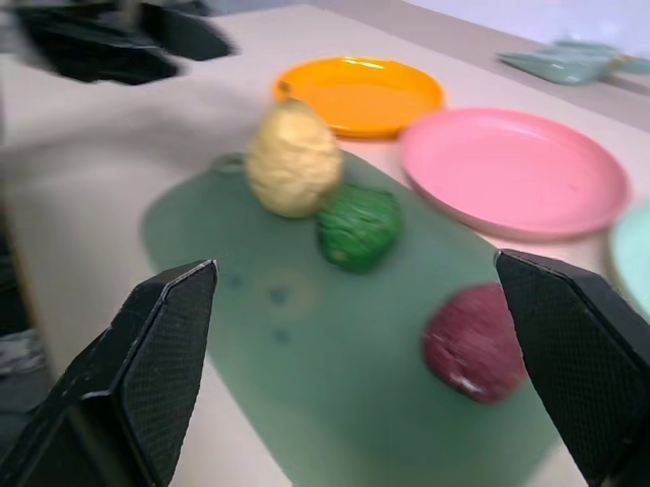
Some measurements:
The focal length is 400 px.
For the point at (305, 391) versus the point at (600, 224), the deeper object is the point at (600, 224).
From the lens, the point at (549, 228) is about 11.5 in away.
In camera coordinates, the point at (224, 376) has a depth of 8.8 in.
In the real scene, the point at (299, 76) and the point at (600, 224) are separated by 14.7 in, point to point.
